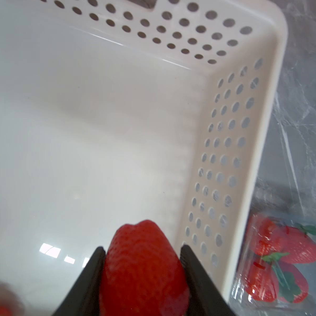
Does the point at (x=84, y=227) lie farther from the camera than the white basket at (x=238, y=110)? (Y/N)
Y.

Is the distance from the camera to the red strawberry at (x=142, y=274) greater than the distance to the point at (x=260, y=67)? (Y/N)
N.

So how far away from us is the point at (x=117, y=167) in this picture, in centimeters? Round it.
Close to 18 cm.

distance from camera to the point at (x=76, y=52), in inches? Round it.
It's roughly 7 in from the lens.

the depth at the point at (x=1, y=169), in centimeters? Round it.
The point at (x=1, y=169) sits about 16 cm away.

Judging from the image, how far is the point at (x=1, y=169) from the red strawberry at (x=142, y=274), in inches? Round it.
7 in or so.

